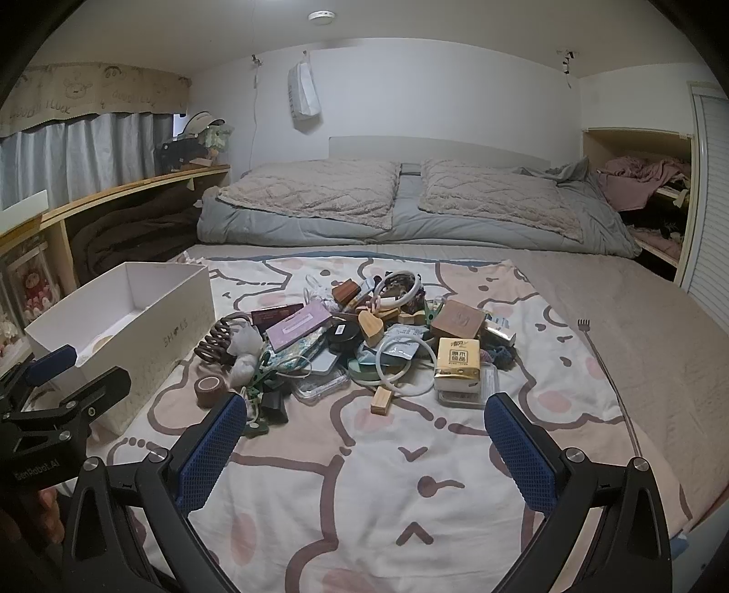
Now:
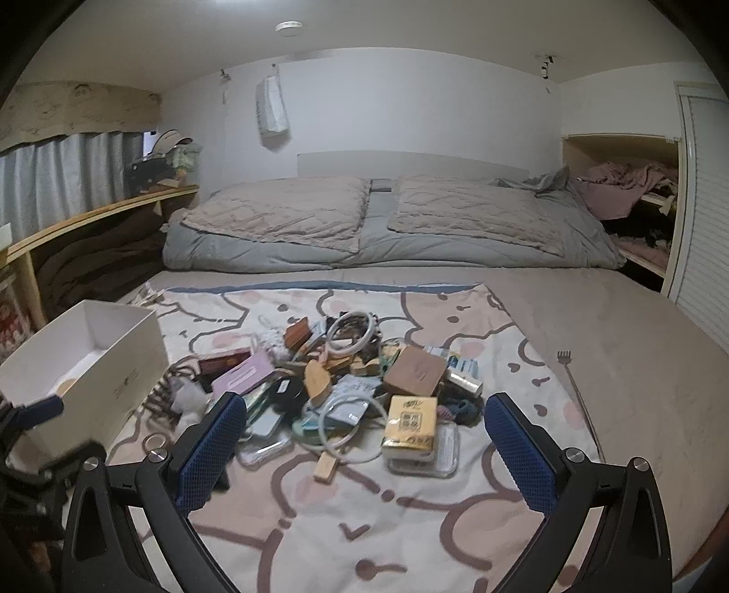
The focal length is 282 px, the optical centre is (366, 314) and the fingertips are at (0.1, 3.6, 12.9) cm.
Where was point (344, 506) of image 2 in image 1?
[402, 430]
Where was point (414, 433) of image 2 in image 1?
[462, 366]
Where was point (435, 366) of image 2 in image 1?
[475, 316]
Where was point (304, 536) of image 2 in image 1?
[366, 459]
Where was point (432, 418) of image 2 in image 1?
[477, 355]
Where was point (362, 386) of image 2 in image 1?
[412, 331]
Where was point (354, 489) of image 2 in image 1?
[410, 416]
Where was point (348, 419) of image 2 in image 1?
[403, 355]
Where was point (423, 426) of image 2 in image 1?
[470, 361]
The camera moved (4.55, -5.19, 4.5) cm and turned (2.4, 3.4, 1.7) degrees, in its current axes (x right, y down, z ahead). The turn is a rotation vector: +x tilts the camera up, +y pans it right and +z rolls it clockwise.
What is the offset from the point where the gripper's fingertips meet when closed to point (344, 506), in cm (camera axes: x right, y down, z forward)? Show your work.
In image 1: (402, 430)
Lens distortion: too large to triangulate
Depth: about 22.5 cm
Right of the camera: about -2.1 cm
Down from the camera: about 18.4 cm
Offset = (right, down, depth) - fingertips = (-2.1, 18.4, 22.5) - (0.1, 3.6, 12.9) = (-2.2, 14.8, 9.6) cm
Would closing now pinch that exact spot? no
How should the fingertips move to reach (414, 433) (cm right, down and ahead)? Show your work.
In image 1: (462, 366)
Lens distortion: too large to triangulate
Depth: about 26.6 cm
Right of the camera: about 4.8 cm
Down from the camera: about 12.1 cm
Offset = (right, down, depth) - fingertips = (4.8, 12.1, 26.6) - (0.1, 3.6, 12.9) = (4.7, 8.5, 13.7) cm
Would closing now pinch that exact spot? no
